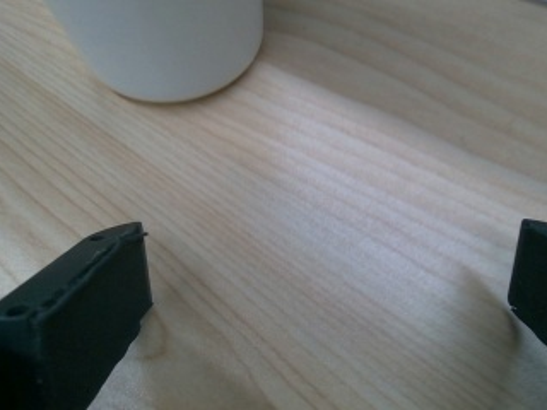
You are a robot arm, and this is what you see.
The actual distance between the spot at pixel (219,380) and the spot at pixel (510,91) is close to 0.136 m.
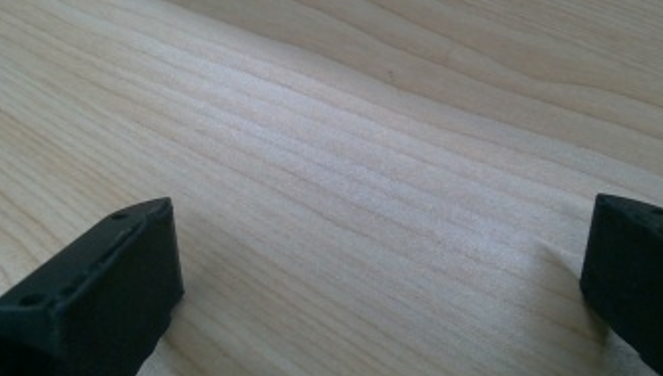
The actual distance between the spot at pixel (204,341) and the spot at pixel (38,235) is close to 0.050 m.
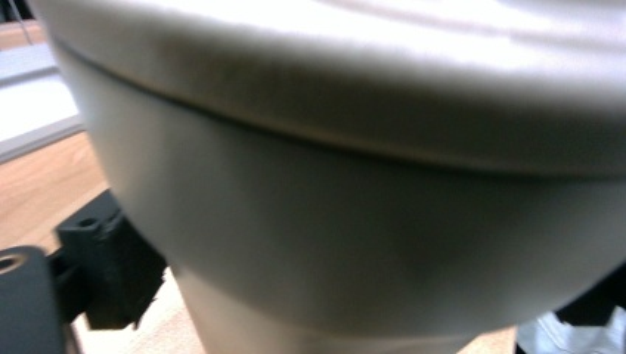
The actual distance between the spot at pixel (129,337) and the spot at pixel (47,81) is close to 0.238 m.
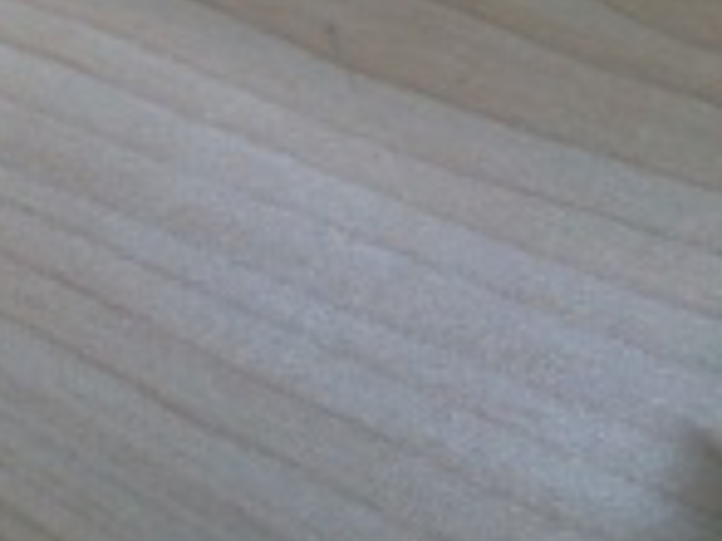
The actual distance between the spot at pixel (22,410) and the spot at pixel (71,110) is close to 0.035 m.
